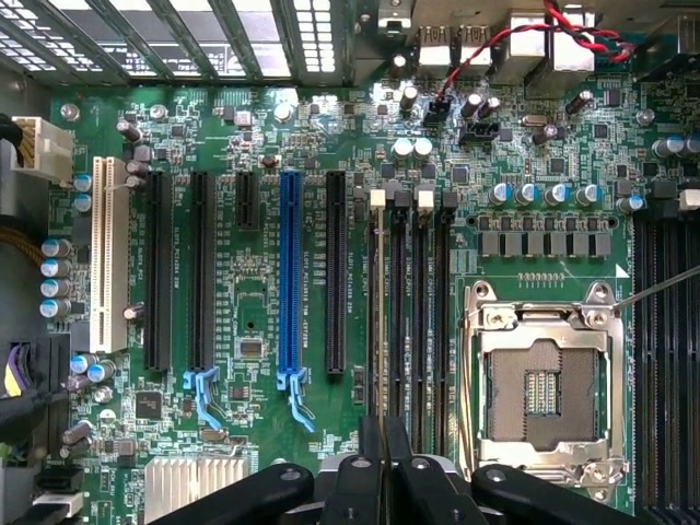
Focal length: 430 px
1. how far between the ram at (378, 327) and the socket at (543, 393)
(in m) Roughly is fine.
roughly 0.08 m
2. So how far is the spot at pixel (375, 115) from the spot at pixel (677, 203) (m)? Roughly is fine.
roughly 0.14 m
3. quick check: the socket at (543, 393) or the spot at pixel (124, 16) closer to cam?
the spot at pixel (124, 16)
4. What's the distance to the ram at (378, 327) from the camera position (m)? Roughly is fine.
roughly 0.19 m
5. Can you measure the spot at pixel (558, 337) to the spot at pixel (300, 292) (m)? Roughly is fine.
roughly 0.12 m
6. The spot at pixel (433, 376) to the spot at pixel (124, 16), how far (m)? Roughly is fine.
roughly 0.19 m
